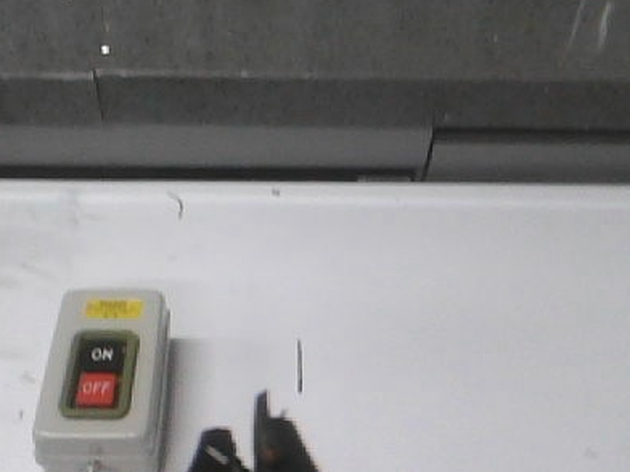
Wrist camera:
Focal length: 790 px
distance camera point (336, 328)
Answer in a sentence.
The distance from the camera to point (336, 328) comes out to 474 mm.
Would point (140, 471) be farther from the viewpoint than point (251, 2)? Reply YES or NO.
NO
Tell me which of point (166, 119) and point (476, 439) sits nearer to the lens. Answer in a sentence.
Comparing point (166, 119) and point (476, 439), the smaller distance from the camera belongs to point (476, 439).
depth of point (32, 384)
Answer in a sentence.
The z-distance from the camera to point (32, 384) is 429 mm.
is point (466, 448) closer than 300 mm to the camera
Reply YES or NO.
NO
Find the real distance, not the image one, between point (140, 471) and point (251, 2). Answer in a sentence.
A string stretched from point (140, 471) to point (251, 2) would measure 341 mm.
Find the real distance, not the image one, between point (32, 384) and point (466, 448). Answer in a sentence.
The distance separating point (32, 384) and point (466, 448) is roughly 239 mm.
